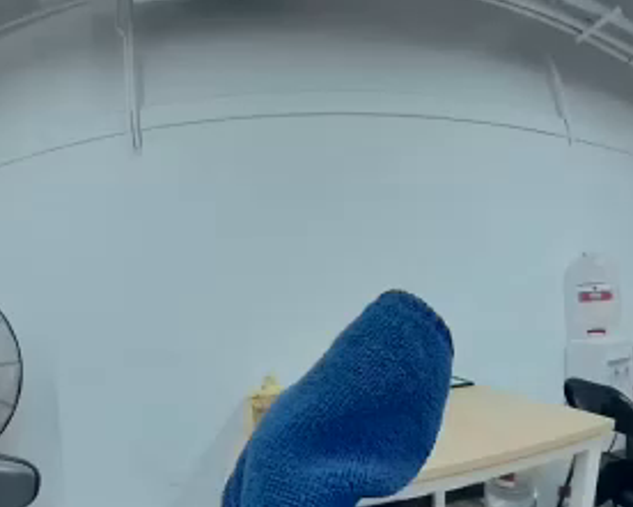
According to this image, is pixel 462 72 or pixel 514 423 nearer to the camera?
pixel 514 423

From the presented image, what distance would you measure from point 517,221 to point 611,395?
45.29 inches

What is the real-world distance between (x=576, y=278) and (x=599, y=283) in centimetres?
13.6

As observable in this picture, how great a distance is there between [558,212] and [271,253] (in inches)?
66.53

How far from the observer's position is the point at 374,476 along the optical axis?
8.2cm

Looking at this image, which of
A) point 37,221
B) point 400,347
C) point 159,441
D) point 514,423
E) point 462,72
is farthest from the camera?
point 462,72

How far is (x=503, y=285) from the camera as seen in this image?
1761mm

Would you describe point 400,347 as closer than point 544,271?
Yes

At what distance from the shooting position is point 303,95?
1860mm

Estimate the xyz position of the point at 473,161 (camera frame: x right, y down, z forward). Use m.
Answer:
(0.857, -0.532, 1.898)

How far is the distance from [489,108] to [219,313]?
1.92 m

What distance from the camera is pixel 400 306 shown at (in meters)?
0.11

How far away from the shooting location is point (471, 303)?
1714 mm

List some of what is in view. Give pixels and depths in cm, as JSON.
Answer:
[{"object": "blue terry cloth", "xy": [324, 471], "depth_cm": 7.7}]

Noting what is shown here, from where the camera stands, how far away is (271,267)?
64.24 inches

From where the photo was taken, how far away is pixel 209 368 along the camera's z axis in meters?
1.49

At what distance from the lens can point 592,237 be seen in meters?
1.92

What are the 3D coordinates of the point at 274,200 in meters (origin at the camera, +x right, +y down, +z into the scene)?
(-0.201, -0.257, 1.706)
